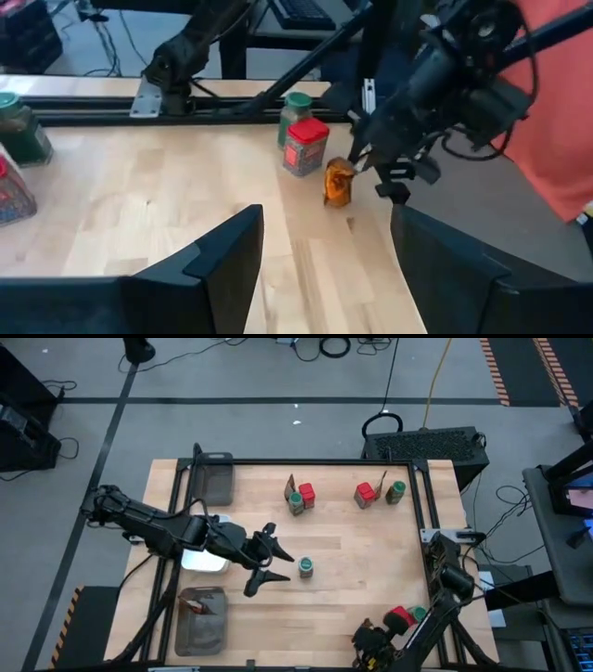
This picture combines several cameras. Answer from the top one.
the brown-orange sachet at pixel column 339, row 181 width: 4.1 cm
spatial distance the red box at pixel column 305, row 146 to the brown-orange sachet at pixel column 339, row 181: 7.8 cm
